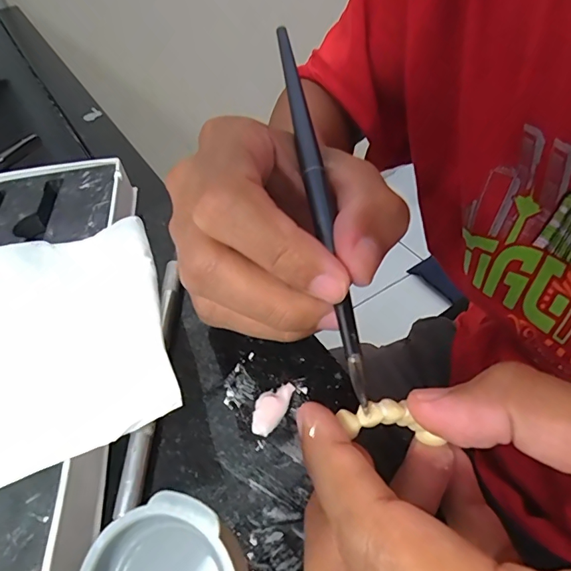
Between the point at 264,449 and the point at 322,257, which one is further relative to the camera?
the point at 264,449

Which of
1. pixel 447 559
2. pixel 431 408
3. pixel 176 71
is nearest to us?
pixel 447 559

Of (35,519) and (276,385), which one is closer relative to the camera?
(35,519)

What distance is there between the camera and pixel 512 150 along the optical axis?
0.255 m

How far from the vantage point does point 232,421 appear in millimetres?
168

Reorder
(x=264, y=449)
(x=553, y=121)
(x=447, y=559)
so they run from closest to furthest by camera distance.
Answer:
(x=447, y=559) < (x=264, y=449) < (x=553, y=121)

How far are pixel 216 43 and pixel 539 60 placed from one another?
3.600 feet

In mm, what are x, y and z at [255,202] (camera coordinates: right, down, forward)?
(-8, -23, 125)

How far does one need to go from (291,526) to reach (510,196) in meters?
0.227

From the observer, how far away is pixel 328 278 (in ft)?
0.431

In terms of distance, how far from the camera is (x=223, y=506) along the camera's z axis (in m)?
0.148

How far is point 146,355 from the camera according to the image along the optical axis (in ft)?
0.488

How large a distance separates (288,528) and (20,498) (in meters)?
0.081

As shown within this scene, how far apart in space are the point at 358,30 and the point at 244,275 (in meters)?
0.259

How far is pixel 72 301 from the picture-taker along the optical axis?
0.571ft

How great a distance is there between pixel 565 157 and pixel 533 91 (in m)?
0.038

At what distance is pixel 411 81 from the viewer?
11.62 inches

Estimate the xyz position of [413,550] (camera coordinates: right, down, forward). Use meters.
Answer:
(0.024, 0.050, 0.085)

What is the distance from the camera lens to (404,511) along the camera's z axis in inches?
3.61

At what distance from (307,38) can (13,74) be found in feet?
2.388

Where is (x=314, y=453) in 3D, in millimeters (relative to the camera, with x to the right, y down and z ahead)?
(7, 42, 113)

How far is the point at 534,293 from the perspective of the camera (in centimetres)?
28.0

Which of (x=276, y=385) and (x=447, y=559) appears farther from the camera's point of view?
(x=276, y=385)
